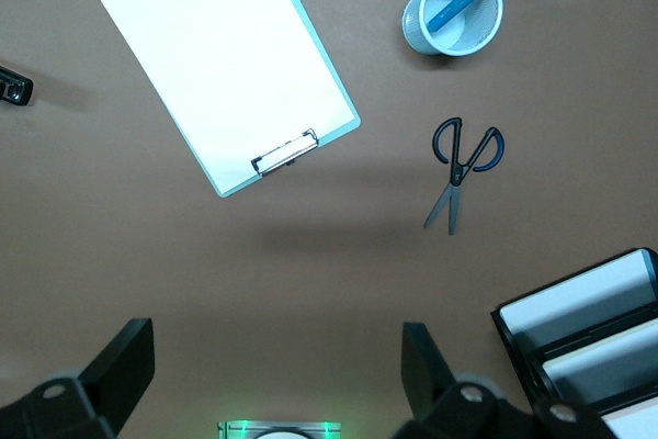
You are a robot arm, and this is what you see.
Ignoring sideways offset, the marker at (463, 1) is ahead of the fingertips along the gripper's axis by 319 mm.
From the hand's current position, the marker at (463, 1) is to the right.
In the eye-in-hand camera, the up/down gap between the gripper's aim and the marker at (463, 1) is 215 mm up.
